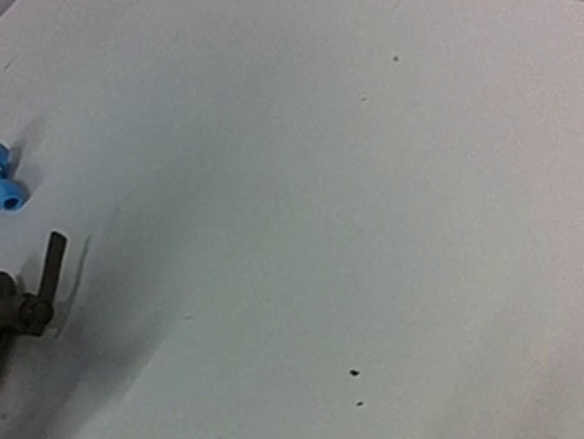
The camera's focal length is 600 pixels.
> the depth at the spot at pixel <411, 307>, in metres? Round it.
~0.31 metres.
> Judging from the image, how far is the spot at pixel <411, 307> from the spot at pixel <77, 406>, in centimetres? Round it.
~22 centimetres.
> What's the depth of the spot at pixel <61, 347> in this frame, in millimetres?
~380 millimetres.
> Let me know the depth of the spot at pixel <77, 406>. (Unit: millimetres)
~348 millimetres.
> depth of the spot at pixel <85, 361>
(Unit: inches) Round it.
~14 inches.
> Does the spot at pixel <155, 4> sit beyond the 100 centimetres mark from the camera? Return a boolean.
False
